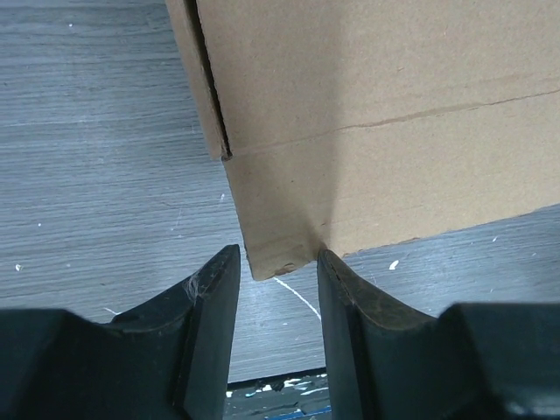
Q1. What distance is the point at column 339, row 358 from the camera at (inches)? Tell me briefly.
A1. The point at column 339, row 358 appears at a camera distance of 4 in.

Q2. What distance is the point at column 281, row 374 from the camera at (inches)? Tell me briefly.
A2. The point at column 281, row 374 appears at a camera distance of 12 in.

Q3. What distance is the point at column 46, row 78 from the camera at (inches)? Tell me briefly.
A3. The point at column 46, row 78 appears at a camera distance of 6 in.

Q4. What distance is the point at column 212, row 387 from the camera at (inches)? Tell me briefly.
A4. The point at column 212, row 387 appears at a camera distance of 4 in.

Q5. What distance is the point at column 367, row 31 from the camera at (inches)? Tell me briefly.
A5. The point at column 367, row 31 appears at a camera distance of 4 in.

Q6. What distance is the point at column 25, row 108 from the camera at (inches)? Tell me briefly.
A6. The point at column 25, row 108 appears at a camera distance of 6 in.

